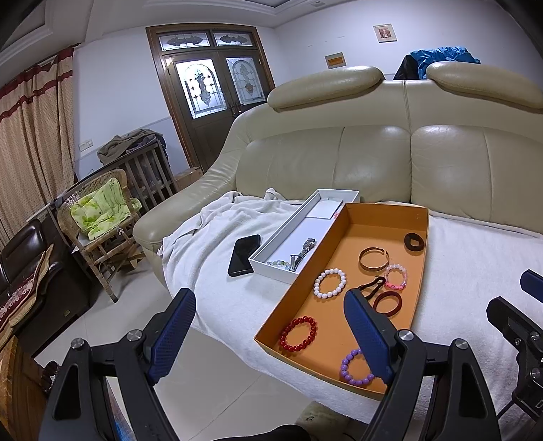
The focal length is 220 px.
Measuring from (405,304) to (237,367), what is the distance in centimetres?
65.5

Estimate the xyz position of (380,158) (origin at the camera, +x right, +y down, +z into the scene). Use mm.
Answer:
(325, -189, 577)

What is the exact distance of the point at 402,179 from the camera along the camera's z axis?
54.3cm

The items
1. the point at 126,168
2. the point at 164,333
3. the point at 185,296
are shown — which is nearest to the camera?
the point at 164,333

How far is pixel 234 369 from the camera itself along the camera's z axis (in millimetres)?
656

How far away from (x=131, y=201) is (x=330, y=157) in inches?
48.42

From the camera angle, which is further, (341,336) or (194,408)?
(194,408)

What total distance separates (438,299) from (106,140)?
9.346 feet

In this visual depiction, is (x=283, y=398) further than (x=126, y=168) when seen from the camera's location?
No

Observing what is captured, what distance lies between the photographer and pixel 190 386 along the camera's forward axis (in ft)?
1.972

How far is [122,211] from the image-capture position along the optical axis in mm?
1285

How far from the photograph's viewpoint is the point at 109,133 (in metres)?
1.835

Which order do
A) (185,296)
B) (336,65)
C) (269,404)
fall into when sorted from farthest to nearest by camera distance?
(336,65), (269,404), (185,296)

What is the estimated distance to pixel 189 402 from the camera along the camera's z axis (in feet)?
1.765

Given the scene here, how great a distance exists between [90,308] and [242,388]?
1377mm

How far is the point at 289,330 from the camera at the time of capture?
325mm

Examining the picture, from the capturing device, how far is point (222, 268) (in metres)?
0.521

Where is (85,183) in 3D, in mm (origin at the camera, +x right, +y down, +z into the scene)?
(-1501, -332, 1265)

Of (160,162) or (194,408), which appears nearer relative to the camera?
(194,408)

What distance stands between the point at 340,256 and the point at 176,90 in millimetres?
3054

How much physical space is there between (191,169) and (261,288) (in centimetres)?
240.0

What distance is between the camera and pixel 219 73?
112.10 inches

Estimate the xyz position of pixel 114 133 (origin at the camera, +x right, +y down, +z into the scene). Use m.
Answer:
(-1.793, -1.037, 1.885)
